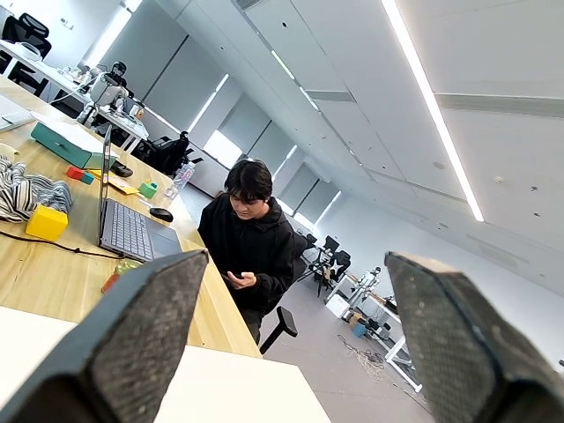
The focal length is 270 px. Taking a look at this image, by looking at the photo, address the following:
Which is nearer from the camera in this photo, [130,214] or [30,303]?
[30,303]

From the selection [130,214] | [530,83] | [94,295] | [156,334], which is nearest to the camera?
[156,334]

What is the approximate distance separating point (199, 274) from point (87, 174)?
916 millimetres

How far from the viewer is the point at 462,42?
1775mm

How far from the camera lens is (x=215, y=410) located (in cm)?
40.6

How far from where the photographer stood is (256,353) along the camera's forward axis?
2.048ft

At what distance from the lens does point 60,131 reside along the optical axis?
0.830 meters

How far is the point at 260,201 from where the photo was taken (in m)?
1.039

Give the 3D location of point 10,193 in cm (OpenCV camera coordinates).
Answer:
(-53.1, -7.5, 49.9)

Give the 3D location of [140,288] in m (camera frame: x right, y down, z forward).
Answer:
(-0.035, 0.013, 0.062)

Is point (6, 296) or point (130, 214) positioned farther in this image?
point (130, 214)

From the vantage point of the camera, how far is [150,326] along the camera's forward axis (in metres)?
0.063

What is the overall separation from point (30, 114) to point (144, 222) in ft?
1.927

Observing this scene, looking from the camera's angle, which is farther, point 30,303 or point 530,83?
point 530,83

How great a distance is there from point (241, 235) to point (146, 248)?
1.480ft

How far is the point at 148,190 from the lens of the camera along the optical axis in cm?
104.7

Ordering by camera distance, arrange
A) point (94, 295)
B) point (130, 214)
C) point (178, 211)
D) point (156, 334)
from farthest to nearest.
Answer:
point (178, 211) → point (130, 214) → point (94, 295) → point (156, 334)

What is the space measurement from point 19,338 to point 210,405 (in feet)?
0.845

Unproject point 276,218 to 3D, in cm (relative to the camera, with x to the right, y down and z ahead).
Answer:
(-6.2, -6.2, 112.8)

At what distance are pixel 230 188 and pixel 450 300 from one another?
3.348ft

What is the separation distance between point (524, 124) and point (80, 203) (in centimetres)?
267.4

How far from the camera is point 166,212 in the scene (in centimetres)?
94.5

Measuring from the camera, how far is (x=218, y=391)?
0.440 metres
